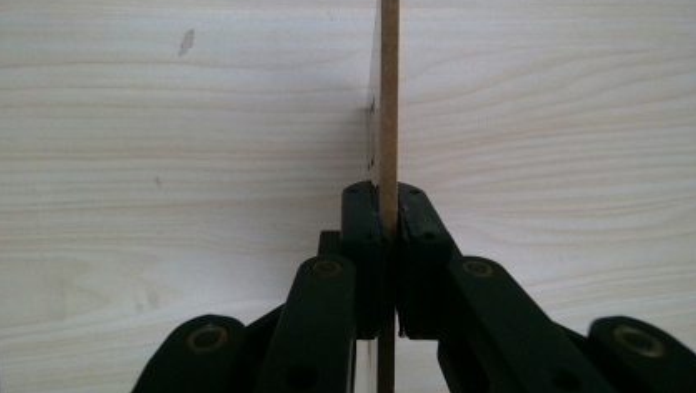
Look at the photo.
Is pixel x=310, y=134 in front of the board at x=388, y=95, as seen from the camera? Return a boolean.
false

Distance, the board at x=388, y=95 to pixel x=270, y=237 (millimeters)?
around 150 millimeters

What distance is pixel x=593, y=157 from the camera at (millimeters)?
around 236 millimeters

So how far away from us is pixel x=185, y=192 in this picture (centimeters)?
around 20.8 centimeters

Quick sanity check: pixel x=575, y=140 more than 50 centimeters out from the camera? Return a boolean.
false

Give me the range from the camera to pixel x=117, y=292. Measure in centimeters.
around 20.6 centimeters

